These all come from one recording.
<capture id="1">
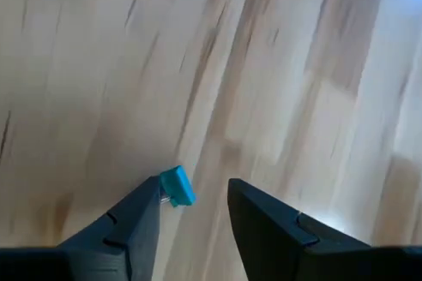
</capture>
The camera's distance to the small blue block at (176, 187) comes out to 11 cm.
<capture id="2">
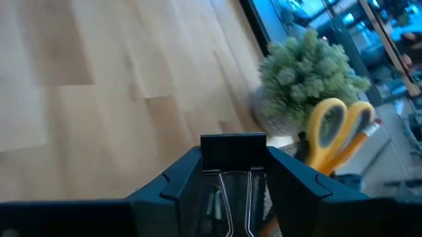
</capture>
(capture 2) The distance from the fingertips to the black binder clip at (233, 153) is 1 cm.
